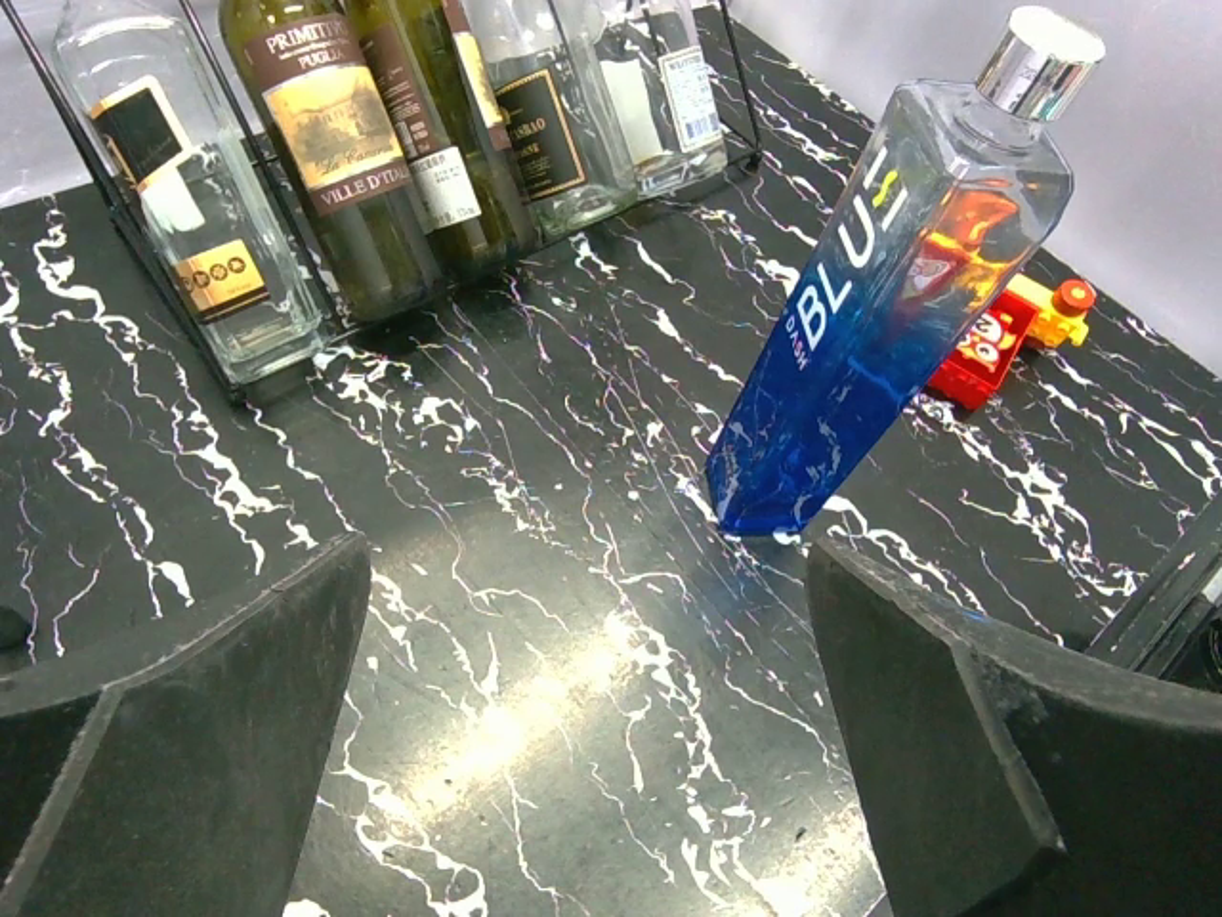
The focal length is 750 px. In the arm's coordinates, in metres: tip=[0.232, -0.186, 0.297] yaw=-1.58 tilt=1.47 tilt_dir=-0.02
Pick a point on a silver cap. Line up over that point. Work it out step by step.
Silver cap: pixel (1045, 58)
Where the gripper would land: (502, 806)
Error right in the image ≈ 0.141 m
Error up in the image ≈ 0.172 m
Image right, in the arm's axes = (cos(yaw), sin(yaw)) = (cos(-1.58), sin(-1.58)) = (-0.009, -1.000)
Image up, in the arm's axes = (-sin(yaw), cos(yaw)) = (1.000, -0.009)
Move = error right * image right + error up * image up = 0.141 * (-0.009, -1.000) + 0.172 * (1.000, -0.009) = (0.171, -0.143) m
New position = tip + move = (0.232, -0.186) + (0.171, -0.143) = (0.403, -0.329) m
Distance to move = sqrt(0.171^2 + (-0.143)^2) = 0.223 m
Lined up before the move (within 0.02 m)? 0.223 >= 0.02, so no
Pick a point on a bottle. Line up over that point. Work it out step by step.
Bottle: pixel (961, 186)
Where the gripper would land: (502, 806)
Error right in the image ≈ 0.133 m
Error up in the image ≈ 0.160 m
Image right, in the arm's axes = (cos(yaw), sin(yaw)) = (cos(-1.58), sin(-1.58)) = (-0.009, -1.000)
Image up, in the arm's axes = (-sin(yaw), cos(yaw)) = (1.000, -0.009)
Move = error right * image right + error up * image up = 0.133 * (-0.009, -1.000) + 0.160 * (1.000, -0.009) = (0.159, -0.134) m
New position = tip + move = (0.232, -0.186) + (0.159, -0.134) = (0.391, -0.320) m
Distance to move = sqrt(0.159^2 + (-0.134)^2) = 0.208 m
Lined up before the move (within 0.02 m)? 0.208 >= 0.02, so no
